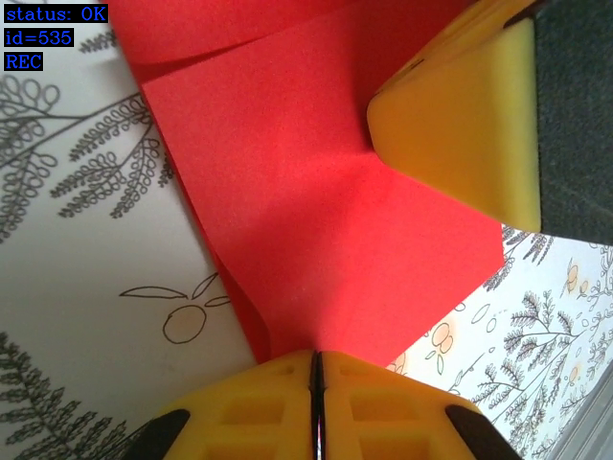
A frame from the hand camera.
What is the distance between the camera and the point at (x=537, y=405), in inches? roughly 7.4 inches
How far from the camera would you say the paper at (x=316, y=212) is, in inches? roughly 3.4 inches
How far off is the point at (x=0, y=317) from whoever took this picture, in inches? roughly 2.2 inches
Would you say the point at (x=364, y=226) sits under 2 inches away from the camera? nope
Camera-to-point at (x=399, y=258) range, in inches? roughly 4.1 inches
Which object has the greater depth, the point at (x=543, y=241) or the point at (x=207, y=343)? the point at (x=543, y=241)
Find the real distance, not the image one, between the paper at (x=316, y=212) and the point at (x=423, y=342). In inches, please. roughly 2.5 inches
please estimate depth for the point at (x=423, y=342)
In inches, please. roughly 4.8 inches
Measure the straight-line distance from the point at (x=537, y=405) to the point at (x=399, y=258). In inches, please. roughly 5.8 inches
